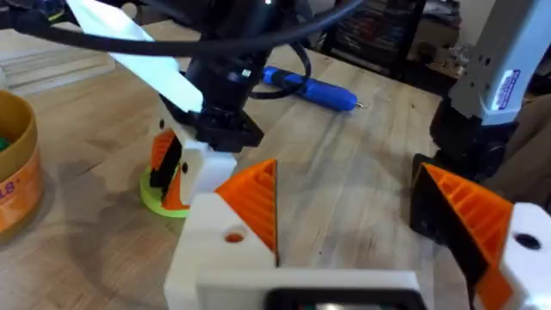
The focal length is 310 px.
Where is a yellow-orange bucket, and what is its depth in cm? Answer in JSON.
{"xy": [21, 186], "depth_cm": 26.4}
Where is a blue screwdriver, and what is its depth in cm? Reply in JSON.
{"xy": [333, 97], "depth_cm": 64.0}
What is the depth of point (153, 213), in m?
0.345
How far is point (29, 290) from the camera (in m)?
0.256
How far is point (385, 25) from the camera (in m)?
1.817
